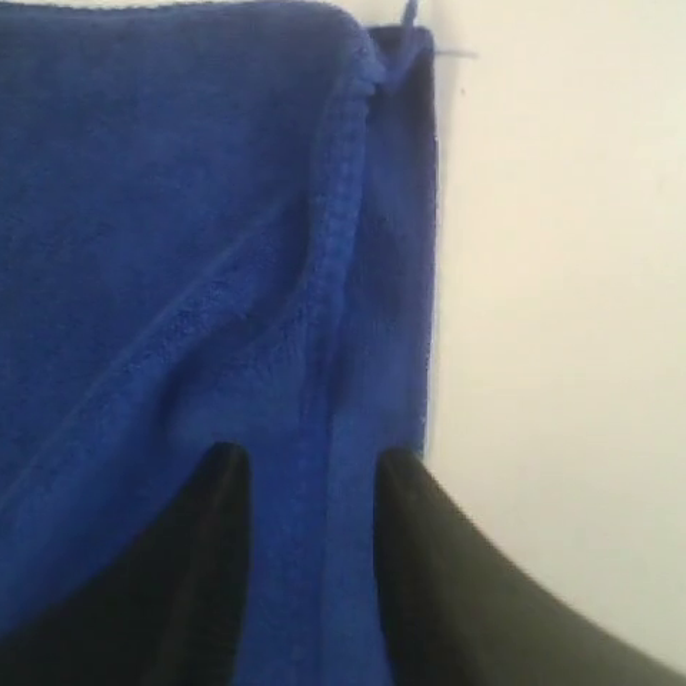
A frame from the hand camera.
the towel at (69, 215) side-to-side offset:
6 cm left.
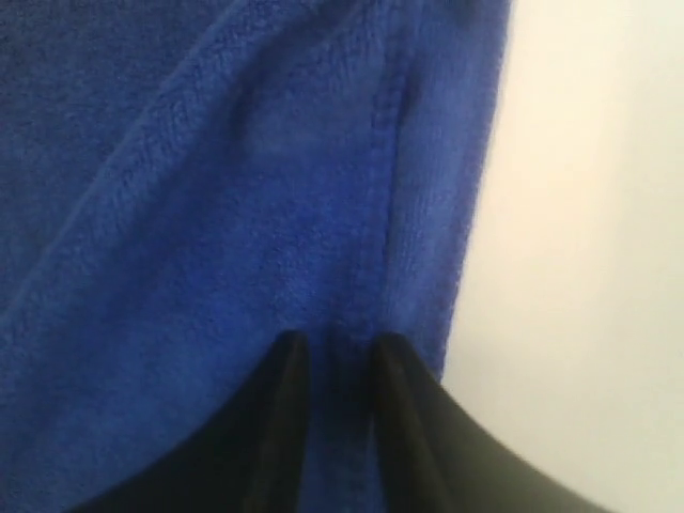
the stitched hem at (385, 214) side-to-side offset:
1 cm right.
